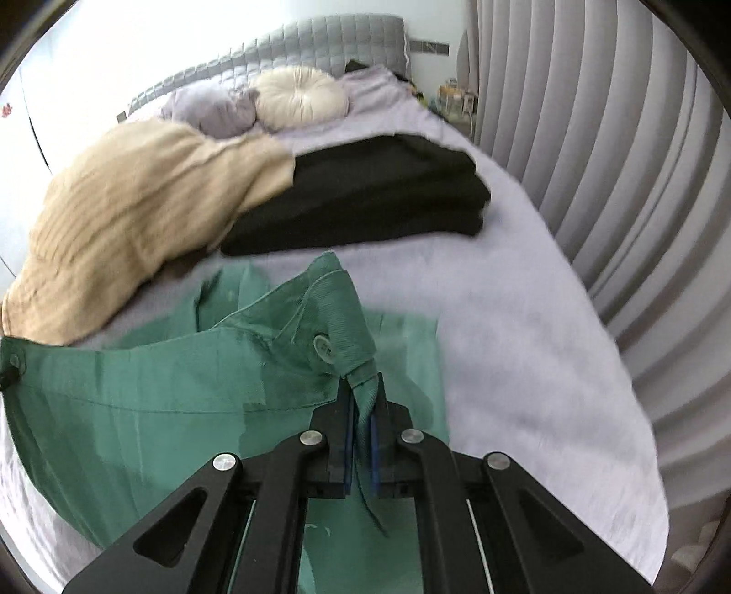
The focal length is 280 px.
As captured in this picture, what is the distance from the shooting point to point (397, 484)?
0.062 metres

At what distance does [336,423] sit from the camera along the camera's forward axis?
0.081 m

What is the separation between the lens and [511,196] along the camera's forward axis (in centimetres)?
44.8

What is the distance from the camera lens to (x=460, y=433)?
0.244m

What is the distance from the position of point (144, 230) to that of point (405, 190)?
38.3 cm

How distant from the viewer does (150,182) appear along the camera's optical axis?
278 millimetres

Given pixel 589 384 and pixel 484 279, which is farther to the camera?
pixel 484 279

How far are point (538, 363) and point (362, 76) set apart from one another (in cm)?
116.9

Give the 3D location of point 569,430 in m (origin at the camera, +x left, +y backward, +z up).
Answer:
(-0.232, -0.227, -0.136)

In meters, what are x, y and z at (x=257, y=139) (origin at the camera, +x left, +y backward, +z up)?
(0.188, -0.411, 0.307)

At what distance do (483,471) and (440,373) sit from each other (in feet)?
0.718

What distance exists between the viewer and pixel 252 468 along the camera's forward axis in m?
0.061

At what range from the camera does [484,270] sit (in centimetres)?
35.9

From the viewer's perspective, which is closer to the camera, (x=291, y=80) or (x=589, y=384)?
(x=589, y=384)

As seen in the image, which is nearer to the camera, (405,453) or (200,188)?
(405,453)

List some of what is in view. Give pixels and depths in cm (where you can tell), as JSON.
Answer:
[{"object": "folded black garment", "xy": [366, 197], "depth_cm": 37.7}, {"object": "green button", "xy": [323, 346]}, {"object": "grey headboard", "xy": [320, 46]}]

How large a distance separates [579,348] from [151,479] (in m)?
0.472

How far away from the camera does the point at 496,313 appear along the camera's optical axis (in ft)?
1.054
